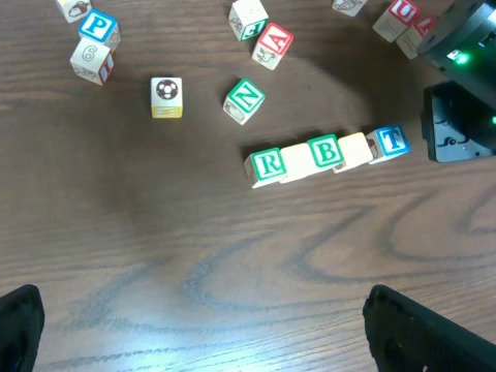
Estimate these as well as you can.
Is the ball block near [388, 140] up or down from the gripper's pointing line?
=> In the gripper frame, pointing straight at the ball block near [388, 140] requires the gripper to move down.
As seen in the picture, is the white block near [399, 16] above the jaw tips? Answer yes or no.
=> Yes.
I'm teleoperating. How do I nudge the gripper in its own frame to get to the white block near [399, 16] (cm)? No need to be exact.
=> 22 cm to the right, 8 cm up and 34 cm forward in the gripper frame.
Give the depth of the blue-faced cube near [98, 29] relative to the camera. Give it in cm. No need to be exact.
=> It's about 33 cm away.
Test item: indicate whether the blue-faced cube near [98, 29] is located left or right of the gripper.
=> Left, judging by the image.
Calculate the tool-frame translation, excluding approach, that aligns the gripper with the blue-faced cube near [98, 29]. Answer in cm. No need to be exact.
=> To line the gripper up with the blue-faced cube near [98, 29] in its own frame, it should move 10 cm to the left and 7 cm up.
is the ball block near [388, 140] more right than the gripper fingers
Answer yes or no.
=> Yes.
